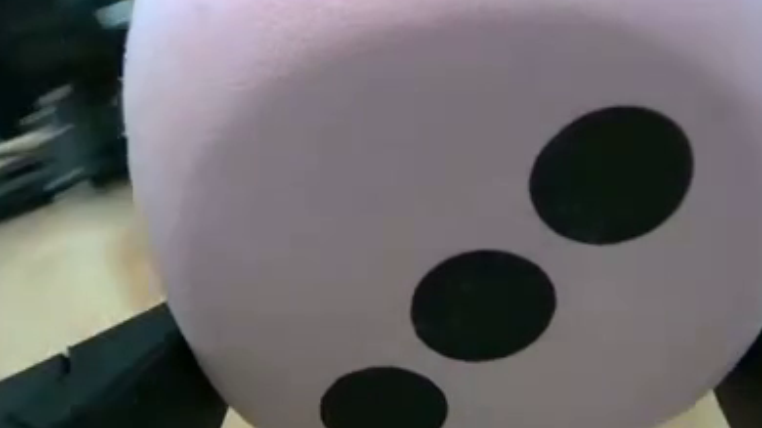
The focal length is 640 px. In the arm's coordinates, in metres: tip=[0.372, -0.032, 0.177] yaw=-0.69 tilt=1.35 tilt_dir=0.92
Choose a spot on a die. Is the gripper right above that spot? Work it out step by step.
Die: at (462, 153)
Spot straight below the gripper: (476, 303)
Error right in the image ≈ 0.002 m
Error up in the image ≈ -0.027 m (as if seen from straight overhead; perspective puts the point's pixel above the landing spot)
Image right, in the arm's axes = (cos(yaw), sin(yaw)) = (cos(-0.69), sin(-0.69)) = (0.771, -0.637)
Image up, in the arm's axes = (-sin(yaw), cos(yaw)) = (0.637, 0.771)
Move = error right * image right + error up * image up = 0.002 * (0.771, -0.637) + (-0.027) * (0.637, 0.771) = (-0.016, -0.022) m
Target = tip + move = (0.372, -0.032) + (-0.016, -0.022) = (0.356, -0.054) m
Length of the move = sqrt((-0.016)^2 + (-0.022)^2) = 0.027 m
Lined up (within 0.02 m)? 0.027 >= 0.02, so no
